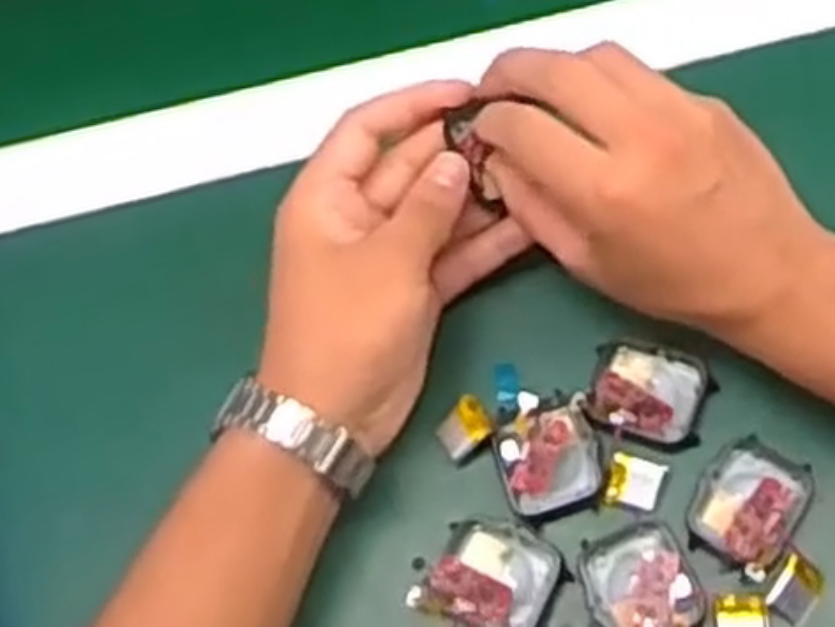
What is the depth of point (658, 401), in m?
0.498
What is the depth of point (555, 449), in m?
0.500
